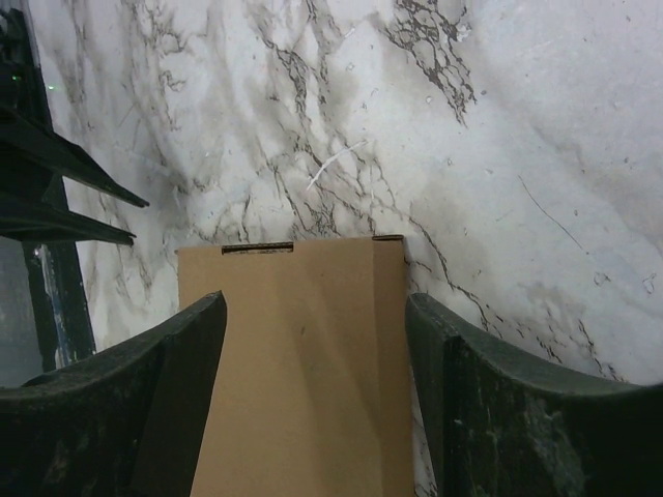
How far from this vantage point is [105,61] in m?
0.354

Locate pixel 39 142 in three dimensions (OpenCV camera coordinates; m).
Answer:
(-0.158, -0.058, 0.217)

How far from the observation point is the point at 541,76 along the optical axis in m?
0.152

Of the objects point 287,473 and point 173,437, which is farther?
point 287,473

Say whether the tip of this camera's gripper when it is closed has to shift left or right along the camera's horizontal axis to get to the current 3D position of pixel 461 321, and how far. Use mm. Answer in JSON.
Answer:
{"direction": "right", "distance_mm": 42}

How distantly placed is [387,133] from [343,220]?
48 millimetres

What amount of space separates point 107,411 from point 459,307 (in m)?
0.140

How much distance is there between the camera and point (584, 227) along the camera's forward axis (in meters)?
0.146

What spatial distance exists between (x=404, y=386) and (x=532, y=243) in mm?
78

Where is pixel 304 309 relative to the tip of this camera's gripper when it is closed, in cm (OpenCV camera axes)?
(-0.6, 0.8, 3.2)

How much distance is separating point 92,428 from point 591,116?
0.170 m

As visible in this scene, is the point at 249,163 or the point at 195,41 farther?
the point at 195,41

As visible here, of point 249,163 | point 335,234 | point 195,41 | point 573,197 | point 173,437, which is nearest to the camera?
point 173,437

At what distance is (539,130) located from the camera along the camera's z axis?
0.153m

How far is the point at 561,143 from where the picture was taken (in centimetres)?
14.9

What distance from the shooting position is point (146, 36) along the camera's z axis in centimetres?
31.3

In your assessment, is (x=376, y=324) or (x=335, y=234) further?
(x=335, y=234)

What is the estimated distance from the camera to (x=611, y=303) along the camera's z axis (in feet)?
0.464

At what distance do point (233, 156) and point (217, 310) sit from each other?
0.486 feet

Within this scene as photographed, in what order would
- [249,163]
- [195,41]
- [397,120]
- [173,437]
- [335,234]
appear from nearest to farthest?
[173,437] < [397,120] < [335,234] < [249,163] < [195,41]

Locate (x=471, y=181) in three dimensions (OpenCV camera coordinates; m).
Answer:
(0.057, -0.028, 0.169)

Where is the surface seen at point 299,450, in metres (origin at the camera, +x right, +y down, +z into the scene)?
(-0.015, 0.091, 0.184)

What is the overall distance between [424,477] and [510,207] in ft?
0.412

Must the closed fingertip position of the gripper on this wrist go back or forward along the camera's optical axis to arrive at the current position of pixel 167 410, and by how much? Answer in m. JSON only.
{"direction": "back", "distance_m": 0.057}

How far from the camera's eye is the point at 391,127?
191 mm

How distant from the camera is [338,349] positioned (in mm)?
171

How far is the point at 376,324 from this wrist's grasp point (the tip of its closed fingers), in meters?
0.029
